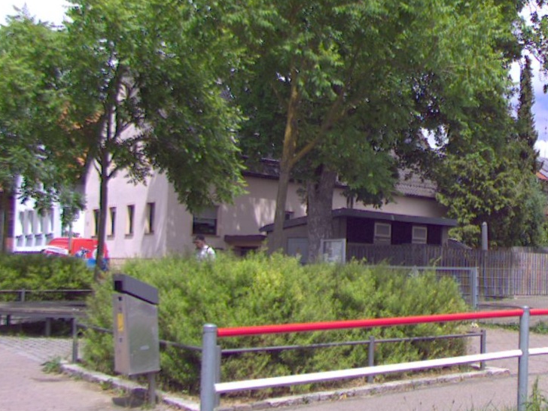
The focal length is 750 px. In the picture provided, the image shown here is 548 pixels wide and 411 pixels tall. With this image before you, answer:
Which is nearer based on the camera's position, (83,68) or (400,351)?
(400,351)

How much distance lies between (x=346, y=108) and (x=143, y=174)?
6.89m

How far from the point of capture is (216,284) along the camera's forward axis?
7.38 m

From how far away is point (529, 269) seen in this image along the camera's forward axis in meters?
26.5

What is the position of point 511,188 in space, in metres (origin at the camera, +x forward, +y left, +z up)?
(35.94, -11.79, 0.85)

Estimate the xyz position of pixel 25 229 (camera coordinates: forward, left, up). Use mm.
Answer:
(46228, 14047, -1401)

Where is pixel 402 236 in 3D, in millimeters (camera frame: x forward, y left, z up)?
(28222, -4939, -1149)

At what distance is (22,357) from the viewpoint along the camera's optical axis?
10.3 m

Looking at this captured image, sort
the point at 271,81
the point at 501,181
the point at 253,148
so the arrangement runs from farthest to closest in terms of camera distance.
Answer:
the point at 501,181 > the point at 253,148 > the point at 271,81

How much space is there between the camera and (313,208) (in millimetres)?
23547

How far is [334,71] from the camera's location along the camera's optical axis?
9048mm

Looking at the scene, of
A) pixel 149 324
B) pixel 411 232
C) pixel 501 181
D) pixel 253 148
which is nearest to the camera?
pixel 149 324

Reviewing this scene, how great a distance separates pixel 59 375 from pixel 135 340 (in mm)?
2764

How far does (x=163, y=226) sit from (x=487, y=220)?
52.6 feet

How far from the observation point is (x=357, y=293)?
7.73 metres

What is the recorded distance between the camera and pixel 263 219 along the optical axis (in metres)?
32.9

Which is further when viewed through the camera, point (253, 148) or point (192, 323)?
point (253, 148)

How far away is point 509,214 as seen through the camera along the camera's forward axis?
125 feet

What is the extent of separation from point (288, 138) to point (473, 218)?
28943 millimetres

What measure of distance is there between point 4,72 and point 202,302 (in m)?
5.91

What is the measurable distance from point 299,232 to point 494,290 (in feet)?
24.6

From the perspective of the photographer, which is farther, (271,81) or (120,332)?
(271,81)

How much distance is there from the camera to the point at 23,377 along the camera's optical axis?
342 inches
